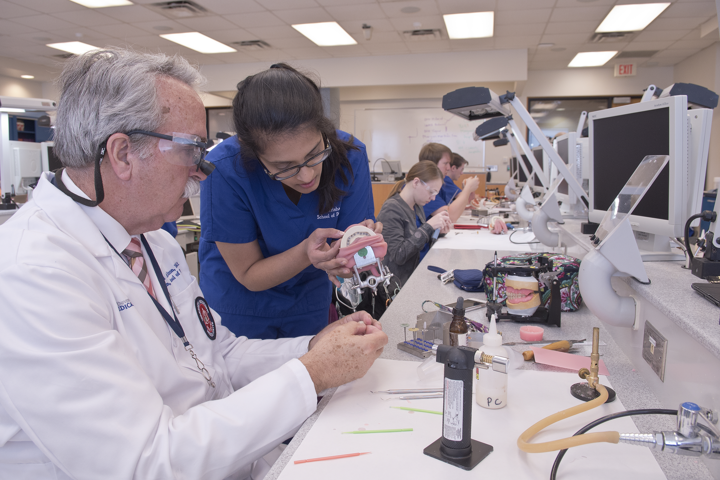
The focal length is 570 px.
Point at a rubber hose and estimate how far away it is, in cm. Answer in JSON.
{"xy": [569, 439], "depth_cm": 75.4}
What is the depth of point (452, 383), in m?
0.778
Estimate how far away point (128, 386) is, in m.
0.761
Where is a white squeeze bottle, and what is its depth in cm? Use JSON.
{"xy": [491, 377], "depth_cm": 92.4}
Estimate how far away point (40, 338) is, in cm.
72.1
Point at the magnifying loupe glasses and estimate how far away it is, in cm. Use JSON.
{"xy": [182, 150], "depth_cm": 94.6}
